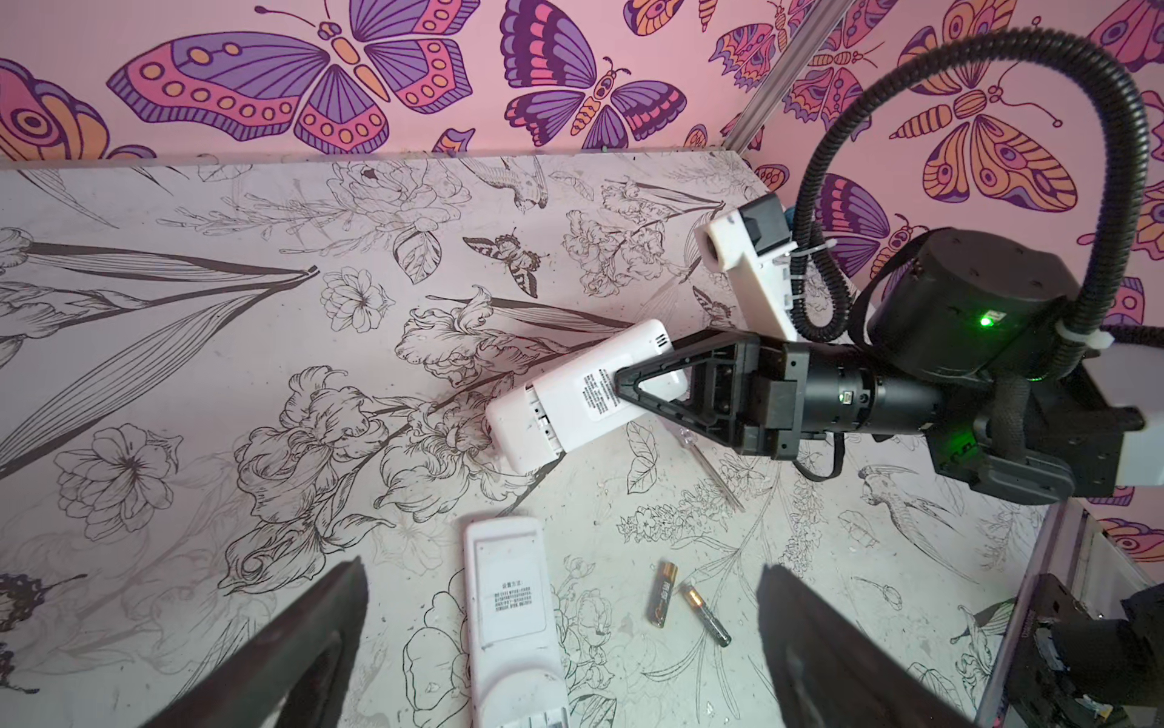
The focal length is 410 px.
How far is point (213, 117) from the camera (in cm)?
37.4
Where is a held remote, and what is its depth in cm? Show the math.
Position in the image: (567, 409)
Edge pixels: (567, 361), (604, 434)
Apparent span = √((604 − 567)² + (434 − 361)²) = 82 px
Actual span ≈ 5.3 cm
Depth = focal length × actual span / apparent span = 410 × 5.3 / 82 = 26.5 cm
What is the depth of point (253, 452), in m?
0.269
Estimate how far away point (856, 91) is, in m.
0.677
